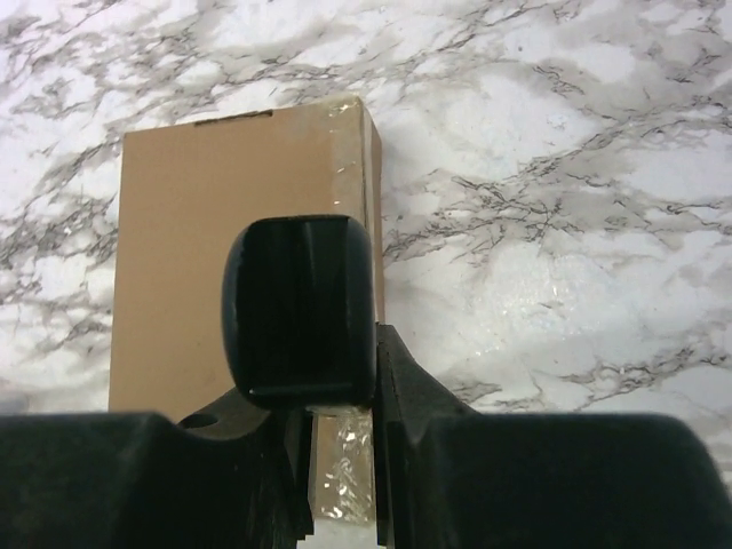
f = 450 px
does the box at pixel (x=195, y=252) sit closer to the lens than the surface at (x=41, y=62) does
Yes.
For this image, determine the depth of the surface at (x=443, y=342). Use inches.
~12.6 in.
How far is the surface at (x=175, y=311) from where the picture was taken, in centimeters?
~29.8 cm.
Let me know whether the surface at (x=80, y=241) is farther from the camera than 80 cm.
No.
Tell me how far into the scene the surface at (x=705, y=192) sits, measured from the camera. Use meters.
~0.298 m.
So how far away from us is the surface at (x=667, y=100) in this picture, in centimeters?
~31.1 cm.
